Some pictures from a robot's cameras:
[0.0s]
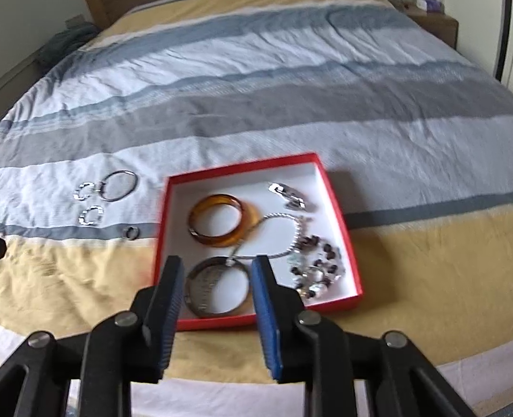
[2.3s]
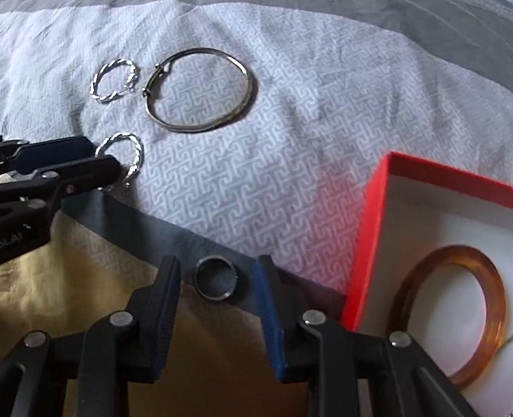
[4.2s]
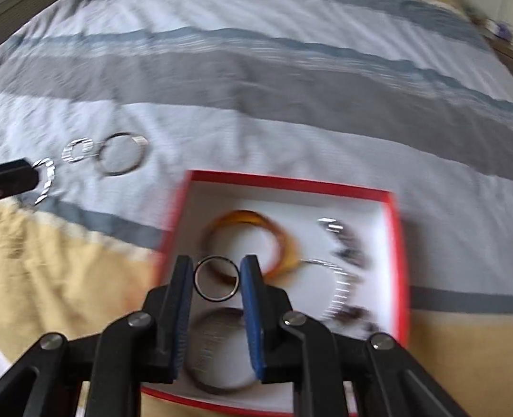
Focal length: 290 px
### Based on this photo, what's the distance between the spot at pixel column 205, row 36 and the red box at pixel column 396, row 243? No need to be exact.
19 in

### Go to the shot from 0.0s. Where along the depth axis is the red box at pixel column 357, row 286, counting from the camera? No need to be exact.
10 in

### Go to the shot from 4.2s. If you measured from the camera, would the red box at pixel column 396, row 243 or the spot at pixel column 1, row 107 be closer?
the red box at pixel column 396, row 243

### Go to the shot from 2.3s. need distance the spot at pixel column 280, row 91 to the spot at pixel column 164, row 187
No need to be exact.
3 in

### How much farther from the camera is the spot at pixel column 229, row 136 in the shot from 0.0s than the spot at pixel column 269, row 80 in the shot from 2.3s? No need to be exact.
12 in

